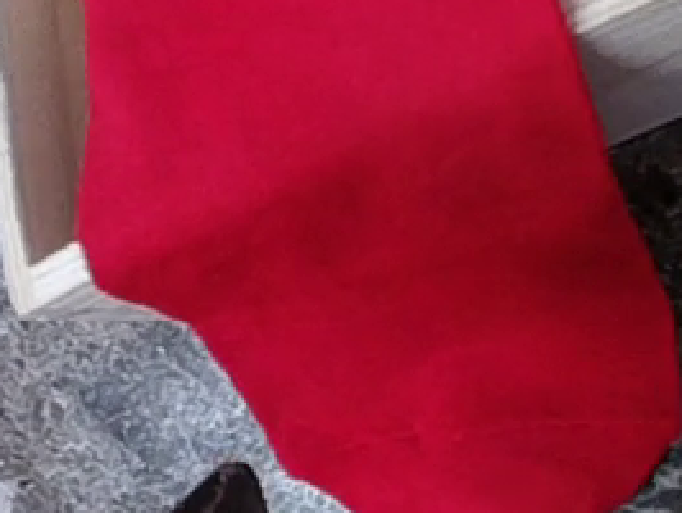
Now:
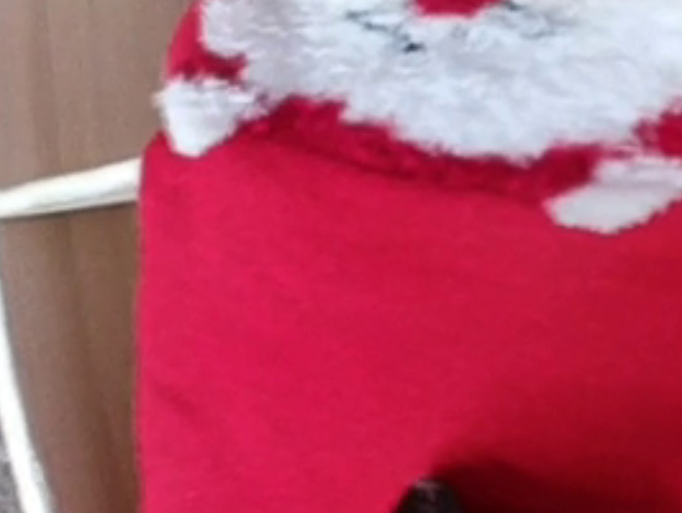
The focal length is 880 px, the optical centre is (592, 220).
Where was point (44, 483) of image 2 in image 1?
[5, 98]
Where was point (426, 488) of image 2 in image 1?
on the gripper
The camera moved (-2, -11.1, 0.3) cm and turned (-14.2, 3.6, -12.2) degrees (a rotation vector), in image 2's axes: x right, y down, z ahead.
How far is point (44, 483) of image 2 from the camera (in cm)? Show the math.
Same point in image 1: (5, 98)
Lens distortion: too large to triangulate
Estimated depth ≈ 10.7 cm
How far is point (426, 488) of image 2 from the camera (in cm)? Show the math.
Same point in image 1: it moves with the camera, so can't triangulate
Estimated depth ≈ 7.5 cm
